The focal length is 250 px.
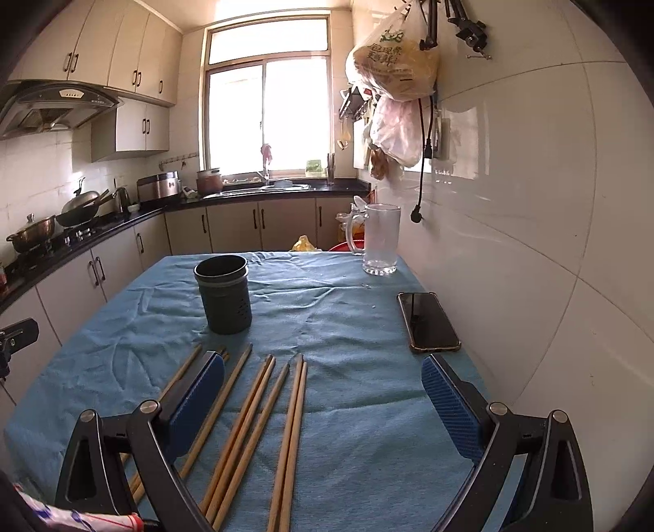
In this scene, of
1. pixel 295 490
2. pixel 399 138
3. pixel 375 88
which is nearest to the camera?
pixel 295 490

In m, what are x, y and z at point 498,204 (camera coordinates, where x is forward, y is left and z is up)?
(0.366, -0.327, 0.145)

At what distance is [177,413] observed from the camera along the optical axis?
2.56 inches

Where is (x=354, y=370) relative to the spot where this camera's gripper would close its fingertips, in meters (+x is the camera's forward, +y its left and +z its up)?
(0.173, -0.039, -0.073)

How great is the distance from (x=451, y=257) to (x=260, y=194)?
1.259m

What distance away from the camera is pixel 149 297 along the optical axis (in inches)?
17.80

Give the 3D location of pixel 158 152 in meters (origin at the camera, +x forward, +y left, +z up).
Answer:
(1.686, 1.488, 1.182)

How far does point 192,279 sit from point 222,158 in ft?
6.199

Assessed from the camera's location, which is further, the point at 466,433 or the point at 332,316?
the point at 332,316

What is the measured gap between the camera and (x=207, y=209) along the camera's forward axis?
1.504 meters

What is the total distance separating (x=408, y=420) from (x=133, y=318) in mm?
487

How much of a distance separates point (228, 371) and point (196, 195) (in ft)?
6.383

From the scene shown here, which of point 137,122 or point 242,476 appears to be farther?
point 137,122

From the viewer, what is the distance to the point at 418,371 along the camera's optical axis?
293 millimetres

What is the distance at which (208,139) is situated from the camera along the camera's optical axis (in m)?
1.831

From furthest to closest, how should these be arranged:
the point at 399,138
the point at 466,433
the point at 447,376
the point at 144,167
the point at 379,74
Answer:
the point at 144,167 > the point at 399,138 > the point at 379,74 > the point at 447,376 > the point at 466,433

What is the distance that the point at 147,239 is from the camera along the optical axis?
1.319 m

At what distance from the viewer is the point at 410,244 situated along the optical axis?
33.55 inches

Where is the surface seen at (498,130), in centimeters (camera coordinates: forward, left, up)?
(31.2, -32.5, 28.1)

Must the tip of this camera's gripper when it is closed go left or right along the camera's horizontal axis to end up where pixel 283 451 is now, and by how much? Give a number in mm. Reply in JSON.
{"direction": "left", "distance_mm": 38}

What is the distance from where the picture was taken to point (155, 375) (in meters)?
0.269

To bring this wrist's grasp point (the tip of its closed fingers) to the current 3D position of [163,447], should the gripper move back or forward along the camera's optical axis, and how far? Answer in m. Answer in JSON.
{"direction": "back", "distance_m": 0.075}

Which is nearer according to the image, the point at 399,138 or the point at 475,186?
the point at 475,186

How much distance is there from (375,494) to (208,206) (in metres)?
1.708

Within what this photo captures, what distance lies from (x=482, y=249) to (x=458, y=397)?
467 mm

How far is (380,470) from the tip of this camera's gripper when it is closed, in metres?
0.150

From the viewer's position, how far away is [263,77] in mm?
1597
